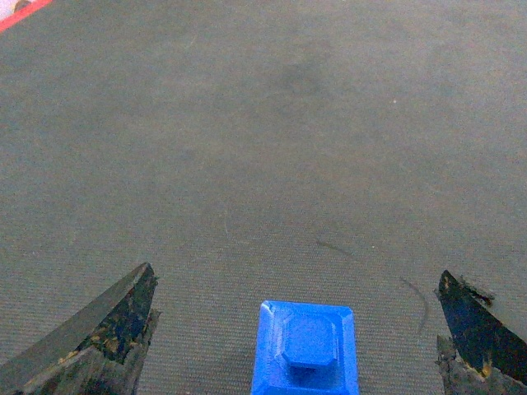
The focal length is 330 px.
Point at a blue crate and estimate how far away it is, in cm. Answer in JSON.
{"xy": [306, 355], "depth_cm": 13.0}
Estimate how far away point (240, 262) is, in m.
0.262
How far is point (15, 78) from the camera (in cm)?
47.2
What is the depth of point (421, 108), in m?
0.424
